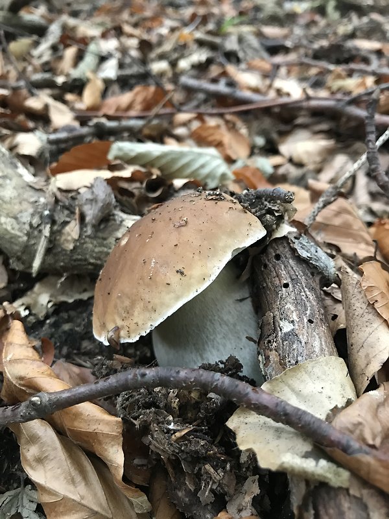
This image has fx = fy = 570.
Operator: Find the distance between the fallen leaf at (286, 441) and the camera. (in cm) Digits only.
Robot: 19.9
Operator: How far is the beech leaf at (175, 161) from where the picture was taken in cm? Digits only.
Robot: 38.4
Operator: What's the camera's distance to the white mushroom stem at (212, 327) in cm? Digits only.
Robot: 26.4
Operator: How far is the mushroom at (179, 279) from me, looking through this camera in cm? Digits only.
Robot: 22.8
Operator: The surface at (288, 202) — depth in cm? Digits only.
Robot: 26.3
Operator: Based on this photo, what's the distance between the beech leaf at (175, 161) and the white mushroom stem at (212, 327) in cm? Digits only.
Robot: 15.6
